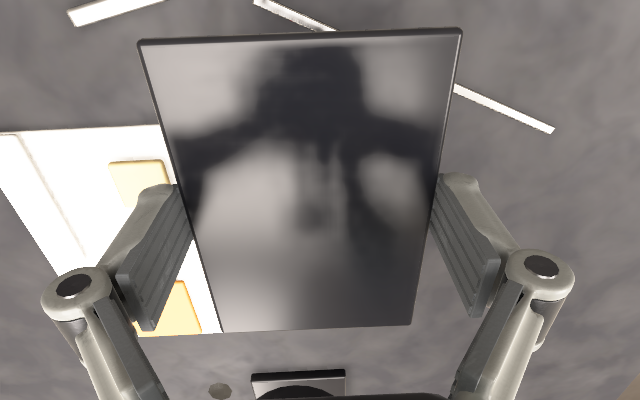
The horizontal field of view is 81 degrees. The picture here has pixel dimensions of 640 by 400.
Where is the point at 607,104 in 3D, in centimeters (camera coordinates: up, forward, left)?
(5.1, 19.8, -15.2)

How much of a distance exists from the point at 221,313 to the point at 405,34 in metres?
0.133

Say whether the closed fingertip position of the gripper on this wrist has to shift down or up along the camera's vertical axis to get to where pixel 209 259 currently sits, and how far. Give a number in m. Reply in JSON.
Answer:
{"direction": "down", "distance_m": 0.020}

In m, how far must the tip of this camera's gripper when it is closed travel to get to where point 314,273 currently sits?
0.031

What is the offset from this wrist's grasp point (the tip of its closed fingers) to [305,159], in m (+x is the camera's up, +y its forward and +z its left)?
(0.017, -0.014, 0.001)

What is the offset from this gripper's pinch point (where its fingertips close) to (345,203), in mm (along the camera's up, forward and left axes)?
(2, -4, -13)

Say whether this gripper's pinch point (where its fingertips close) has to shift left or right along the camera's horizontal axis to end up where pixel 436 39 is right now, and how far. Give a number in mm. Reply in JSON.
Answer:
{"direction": "right", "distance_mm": 35}

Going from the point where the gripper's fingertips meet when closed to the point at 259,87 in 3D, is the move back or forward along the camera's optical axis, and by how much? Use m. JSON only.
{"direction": "back", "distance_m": 0.028}

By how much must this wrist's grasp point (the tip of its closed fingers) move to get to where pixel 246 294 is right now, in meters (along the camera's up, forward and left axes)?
(-0.037, 0.023, 0.028)

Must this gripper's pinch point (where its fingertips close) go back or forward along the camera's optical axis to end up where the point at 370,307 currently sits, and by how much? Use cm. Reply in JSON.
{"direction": "forward", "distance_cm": 3.0}

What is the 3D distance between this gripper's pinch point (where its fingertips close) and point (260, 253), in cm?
2.8

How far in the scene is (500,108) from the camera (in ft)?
0.640

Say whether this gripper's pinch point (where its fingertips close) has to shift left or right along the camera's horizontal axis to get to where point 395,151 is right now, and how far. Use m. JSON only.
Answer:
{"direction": "right", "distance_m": 0.028}

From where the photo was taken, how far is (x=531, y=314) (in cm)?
9.0

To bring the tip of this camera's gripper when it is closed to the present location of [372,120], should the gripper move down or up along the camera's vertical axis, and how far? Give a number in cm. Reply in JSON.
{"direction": "up", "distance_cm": 2.8}

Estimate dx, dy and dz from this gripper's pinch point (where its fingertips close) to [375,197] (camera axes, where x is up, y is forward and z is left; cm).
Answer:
(0.4, -0.5, -2.3)

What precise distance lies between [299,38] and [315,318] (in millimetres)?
119

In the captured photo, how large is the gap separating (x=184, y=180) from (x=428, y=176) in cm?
8.3

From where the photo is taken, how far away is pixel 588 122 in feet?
0.667

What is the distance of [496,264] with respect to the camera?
0.317 ft
